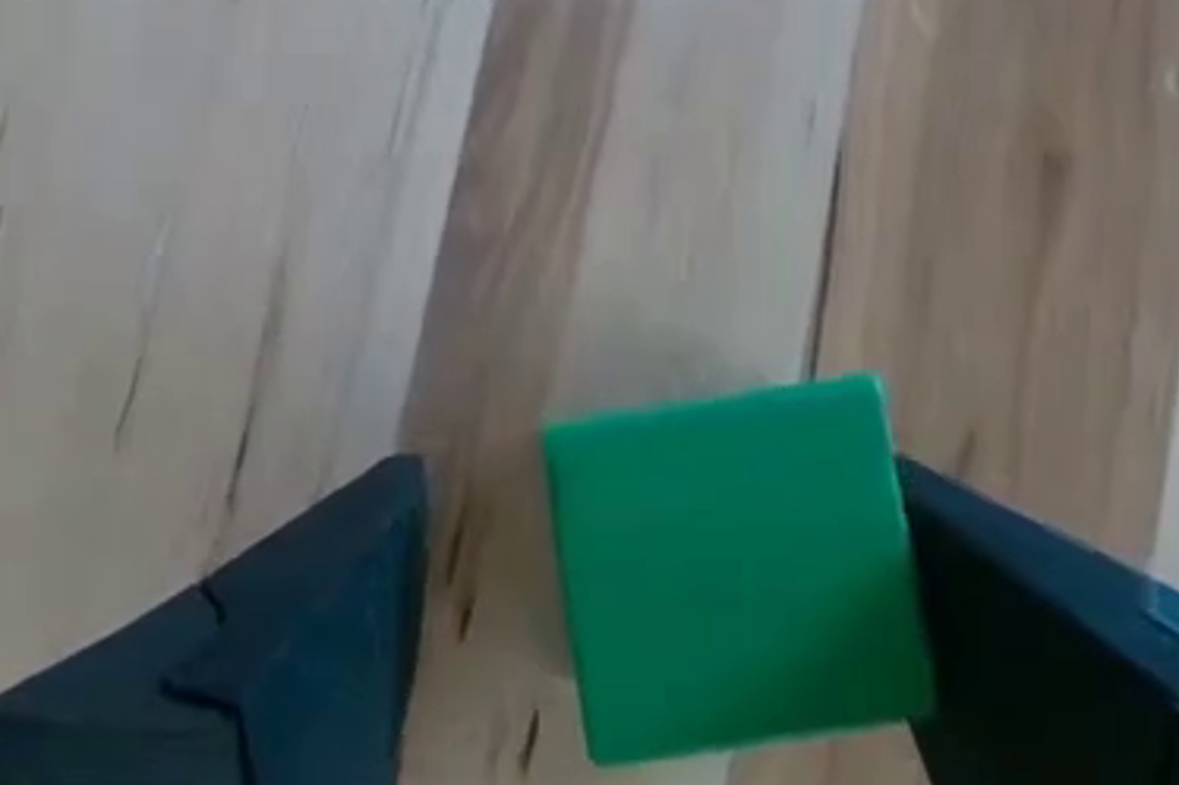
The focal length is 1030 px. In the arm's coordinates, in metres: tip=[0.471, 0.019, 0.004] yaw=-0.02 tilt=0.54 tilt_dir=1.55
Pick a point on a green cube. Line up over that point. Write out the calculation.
Green cube: pixel (739, 562)
Going straight down, the gripper lands at: (658, 494)
Offset right in the picture ≈ 0.004 m
Offset up in the picture ≈ -0.006 m
Picture right, in the arm's axes = (cos(yaw), sin(yaw)) = (cos(-0.02), sin(-0.02)) = (1.000, -0.020)
Picture up, in the arm's axes = (-sin(yaw), cos(yaw)) = (0.020, 1.000)
Move = offset right × picture right + offset up × picture up = 0.004 × (1.000, -0.020) + (-0.006) × (0.020, 1.000) = (0.004, -0.006) m
Target = tip + move = (0.471, 0.019) + (0.004, -0.006) = (0.475, 0.013) m
Distance to move = √(0.004² + (-0.006)²) = 0.007 m
Lined up before moving (within 0.02 m)? 0.007 < 0.02, so yes
